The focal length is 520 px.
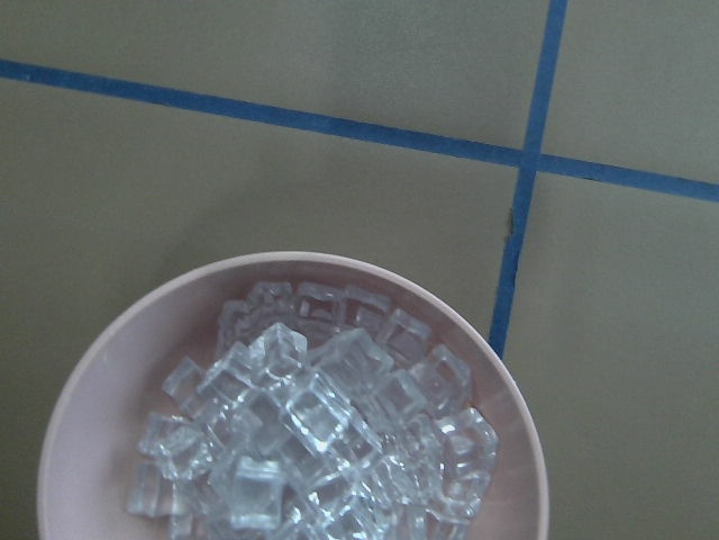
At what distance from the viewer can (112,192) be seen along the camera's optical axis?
0.296 meters

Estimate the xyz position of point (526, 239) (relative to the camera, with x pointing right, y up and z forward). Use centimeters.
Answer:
(9.4, 1.7, 29.7)

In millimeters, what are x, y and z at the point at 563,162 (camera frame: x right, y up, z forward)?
(115, 60, 295)

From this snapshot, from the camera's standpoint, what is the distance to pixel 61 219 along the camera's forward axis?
296mm

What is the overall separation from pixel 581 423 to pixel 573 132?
0.167 meters

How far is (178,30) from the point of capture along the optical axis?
294mm

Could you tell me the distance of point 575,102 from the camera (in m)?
0.294

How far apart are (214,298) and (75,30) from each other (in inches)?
7.23

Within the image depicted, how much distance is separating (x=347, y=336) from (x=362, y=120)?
0.126m

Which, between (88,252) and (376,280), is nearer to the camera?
(376,280)

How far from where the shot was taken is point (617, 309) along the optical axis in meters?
0.298

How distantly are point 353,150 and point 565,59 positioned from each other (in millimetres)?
131

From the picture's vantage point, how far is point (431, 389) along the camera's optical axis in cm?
24.8

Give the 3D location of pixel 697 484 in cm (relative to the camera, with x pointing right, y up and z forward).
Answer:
(19.6, -12.6, 30.1)

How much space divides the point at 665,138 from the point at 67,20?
346mm

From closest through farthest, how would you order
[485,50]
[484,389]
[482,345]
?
[482,345], [484,389], [485,50]

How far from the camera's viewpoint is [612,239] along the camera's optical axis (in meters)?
0.297

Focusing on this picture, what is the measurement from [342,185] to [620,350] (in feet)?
0.610

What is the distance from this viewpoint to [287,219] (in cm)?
29.6

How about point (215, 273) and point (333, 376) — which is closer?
point (215, 273)

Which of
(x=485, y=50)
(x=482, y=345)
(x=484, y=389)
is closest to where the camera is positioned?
(x=482, y=345)

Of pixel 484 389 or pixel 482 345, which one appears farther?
pixel 484 389

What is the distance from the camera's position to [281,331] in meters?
0.249
